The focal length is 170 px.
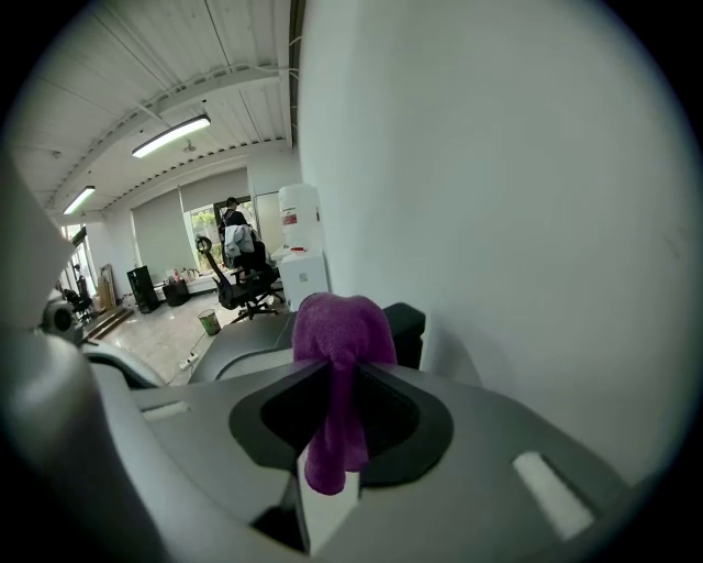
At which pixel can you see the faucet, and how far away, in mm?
(404,326), 153 mm

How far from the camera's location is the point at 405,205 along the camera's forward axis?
0.639 ft

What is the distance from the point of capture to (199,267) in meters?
3.576

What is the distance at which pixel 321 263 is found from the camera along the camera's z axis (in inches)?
45.50

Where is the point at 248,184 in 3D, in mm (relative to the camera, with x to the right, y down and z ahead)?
(-2266, -2107, 3059)

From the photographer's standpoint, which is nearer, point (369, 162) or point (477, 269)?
point (477, 269)

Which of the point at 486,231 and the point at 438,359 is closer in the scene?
the point at 486,231

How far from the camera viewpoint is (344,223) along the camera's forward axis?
515 millimetres

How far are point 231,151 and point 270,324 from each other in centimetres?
425.6

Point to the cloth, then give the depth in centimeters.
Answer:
(335, 330), 11.0 centimeters

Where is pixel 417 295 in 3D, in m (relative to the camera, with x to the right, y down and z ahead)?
(0.090, 0.022, 0.213)

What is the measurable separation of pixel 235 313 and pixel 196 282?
2054 millimetres

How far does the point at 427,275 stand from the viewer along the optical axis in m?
0.185

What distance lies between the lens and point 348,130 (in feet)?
0.985

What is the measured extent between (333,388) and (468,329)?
0.438 feet

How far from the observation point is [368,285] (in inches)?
15.87

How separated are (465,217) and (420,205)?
0.062 m

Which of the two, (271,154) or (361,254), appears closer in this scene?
(361,254)

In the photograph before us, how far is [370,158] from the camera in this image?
0.814 ft
